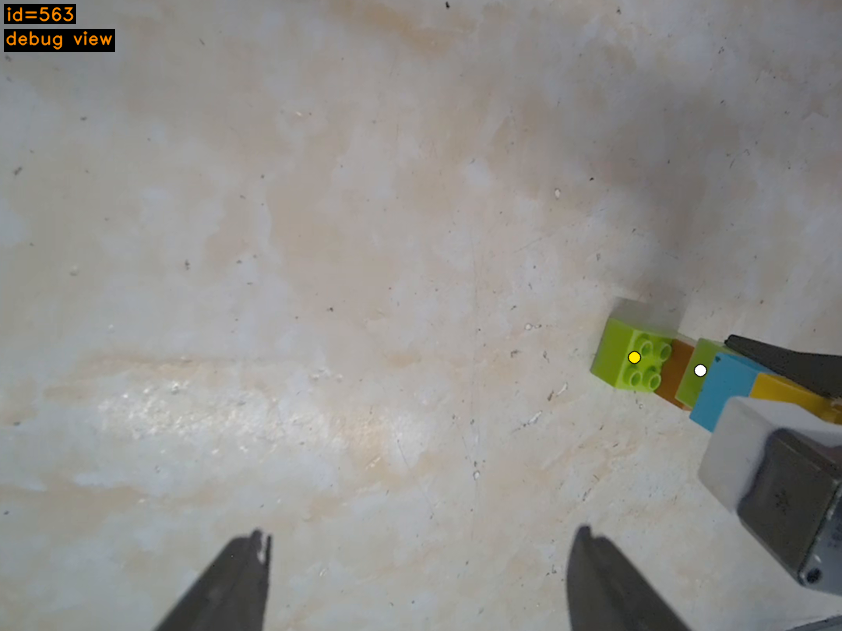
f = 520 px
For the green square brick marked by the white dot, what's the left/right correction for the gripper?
Right by 15.2 cm.
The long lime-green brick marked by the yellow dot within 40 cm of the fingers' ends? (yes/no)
Yes.
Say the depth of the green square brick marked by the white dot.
About 26.9 cm.
